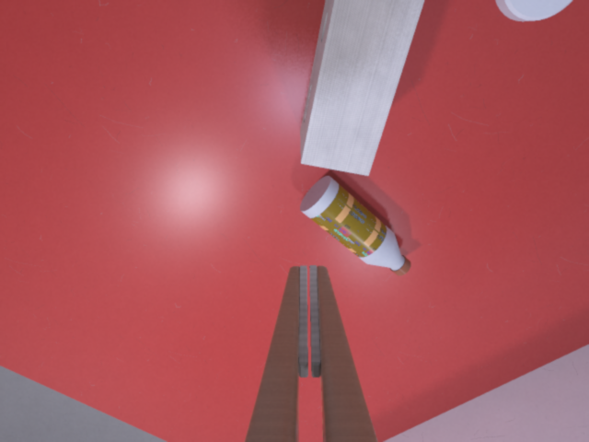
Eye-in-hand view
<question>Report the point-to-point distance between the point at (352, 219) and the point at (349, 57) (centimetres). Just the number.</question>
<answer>21</answer>
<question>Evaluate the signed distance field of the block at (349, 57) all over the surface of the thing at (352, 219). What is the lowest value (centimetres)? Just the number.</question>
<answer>5</answer>
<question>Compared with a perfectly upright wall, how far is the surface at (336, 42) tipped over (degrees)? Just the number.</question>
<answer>90</answer>
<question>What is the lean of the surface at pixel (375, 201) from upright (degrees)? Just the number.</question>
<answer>90</answer>
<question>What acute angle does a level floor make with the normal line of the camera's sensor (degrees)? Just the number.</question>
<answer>61</answer>
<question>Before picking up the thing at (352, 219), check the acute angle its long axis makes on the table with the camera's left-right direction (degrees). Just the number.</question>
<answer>42</answer>
